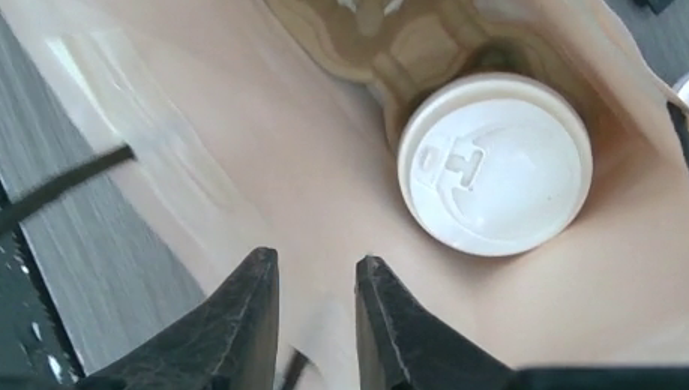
Measured from the camera, is the spot at pixel (418,155) farther than the spot at pixel (107,249)? Yes or no? Answer: no
How much more depth does the spot at pixel (116,344) have than the spot at pixel (201,324)? Answer: 27.9 cm
I want to know how far the spot at pixel (177,146) is from the camera. Answer: 19.6 cm
How far away from the viewer does the spot at pixel (92,294) sit? Answer: 37.5 cm
camera to the spot at pixel (83,114) distance pls Answer: 17.4 cm
